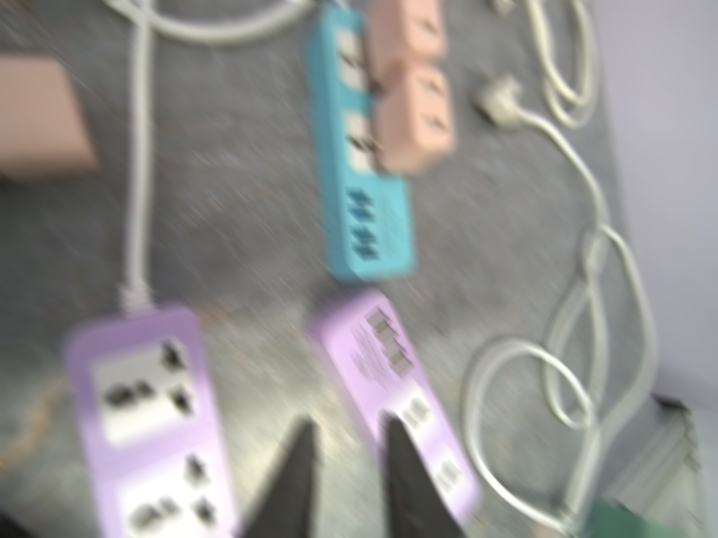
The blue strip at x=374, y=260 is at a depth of 187 mm.
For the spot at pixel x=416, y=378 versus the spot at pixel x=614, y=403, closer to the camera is the spot at pixel x=416, y=378.
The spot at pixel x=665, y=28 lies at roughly 399 mm from the camera.
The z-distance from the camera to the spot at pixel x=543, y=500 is 302 mm.
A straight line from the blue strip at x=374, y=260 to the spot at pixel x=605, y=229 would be 354 mm long.
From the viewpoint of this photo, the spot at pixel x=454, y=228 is 265 mm away.
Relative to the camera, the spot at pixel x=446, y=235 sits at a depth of 260 mm.
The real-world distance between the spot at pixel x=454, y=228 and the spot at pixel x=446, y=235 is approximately 11 mm.
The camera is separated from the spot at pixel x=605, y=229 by 385 mm.
